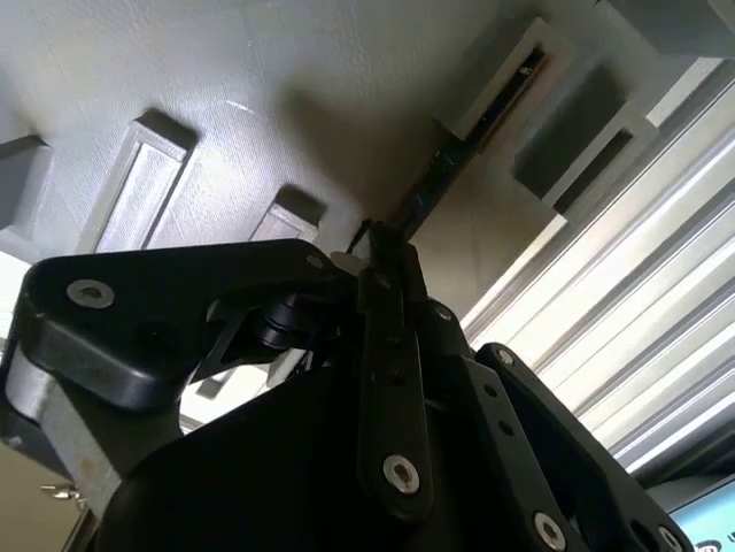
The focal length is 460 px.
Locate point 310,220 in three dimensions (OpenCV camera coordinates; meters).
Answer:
(-0.019, -0.019, 0.155)

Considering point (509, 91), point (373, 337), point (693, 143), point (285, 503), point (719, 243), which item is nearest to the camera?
point (285, 503)

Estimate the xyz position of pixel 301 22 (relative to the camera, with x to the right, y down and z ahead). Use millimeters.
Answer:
(-19, -73, 131)

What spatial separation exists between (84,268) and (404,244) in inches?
3.59

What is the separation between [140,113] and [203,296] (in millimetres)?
87

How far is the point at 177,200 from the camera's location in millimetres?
153

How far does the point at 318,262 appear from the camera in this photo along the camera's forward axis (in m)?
0.116

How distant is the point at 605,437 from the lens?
238 millimetres

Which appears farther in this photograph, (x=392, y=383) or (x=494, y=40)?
(x=494, y=40)

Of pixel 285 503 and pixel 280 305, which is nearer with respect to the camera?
pixel 285 503

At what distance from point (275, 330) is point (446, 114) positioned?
0.294ft

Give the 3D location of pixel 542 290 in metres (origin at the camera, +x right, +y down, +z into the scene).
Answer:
(0.074, 0.006, 0.191)

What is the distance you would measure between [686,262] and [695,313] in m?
0.029

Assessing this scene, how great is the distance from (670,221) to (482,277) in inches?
3.10

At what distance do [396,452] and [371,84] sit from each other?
113 millimetres

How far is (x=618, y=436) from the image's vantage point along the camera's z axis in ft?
0.782

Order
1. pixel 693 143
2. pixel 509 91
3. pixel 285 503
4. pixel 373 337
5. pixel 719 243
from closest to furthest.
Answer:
1. pixel 285 503
2. pixel 373 337
3. pixel 509 91
4. pixel 693 143
5. pixel 719 243

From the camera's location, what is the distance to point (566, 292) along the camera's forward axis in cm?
19.2

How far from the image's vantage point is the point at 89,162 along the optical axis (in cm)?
14.6

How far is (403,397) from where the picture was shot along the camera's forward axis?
0.255ft

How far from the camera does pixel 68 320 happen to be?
0.217 feet

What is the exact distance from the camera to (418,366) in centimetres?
8.8

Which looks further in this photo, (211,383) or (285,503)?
(211,383)
